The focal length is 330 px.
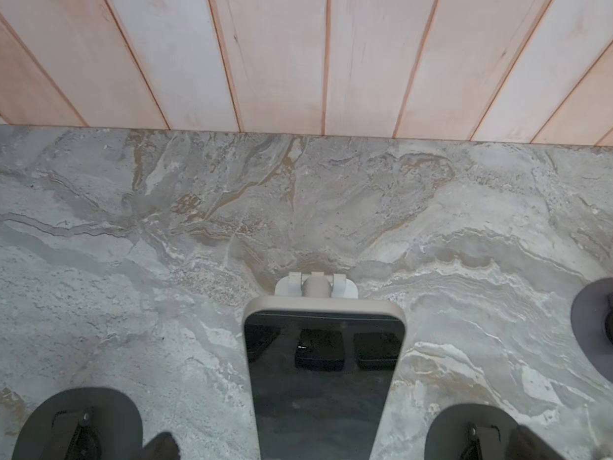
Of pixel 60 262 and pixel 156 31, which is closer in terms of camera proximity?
pixel 156 31

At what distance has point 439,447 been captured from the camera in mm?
225

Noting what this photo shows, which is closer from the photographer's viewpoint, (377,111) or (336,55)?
(336,55)

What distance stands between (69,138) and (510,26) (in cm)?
37.1

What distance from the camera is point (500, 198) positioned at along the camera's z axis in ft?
0.986

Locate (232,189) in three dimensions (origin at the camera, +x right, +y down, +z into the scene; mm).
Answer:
(-63, -32, 308)

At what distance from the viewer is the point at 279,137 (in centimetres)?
32.8

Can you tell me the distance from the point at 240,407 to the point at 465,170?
0.906ft

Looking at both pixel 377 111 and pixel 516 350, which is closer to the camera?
pixel 516 350

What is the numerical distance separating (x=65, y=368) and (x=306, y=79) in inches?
10.71

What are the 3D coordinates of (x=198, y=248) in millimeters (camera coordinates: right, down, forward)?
(-88, 16, 288)

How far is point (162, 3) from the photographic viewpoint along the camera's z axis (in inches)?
9.34

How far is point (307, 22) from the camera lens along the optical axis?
0.240 metres

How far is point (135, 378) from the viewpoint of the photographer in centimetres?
25.2

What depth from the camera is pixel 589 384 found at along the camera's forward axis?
23.8 cm

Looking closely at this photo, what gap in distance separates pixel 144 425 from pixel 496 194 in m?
0.342

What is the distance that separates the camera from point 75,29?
0.256 metres

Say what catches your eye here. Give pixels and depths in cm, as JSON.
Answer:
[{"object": "phone", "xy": [323, 388], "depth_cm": 15.7}]
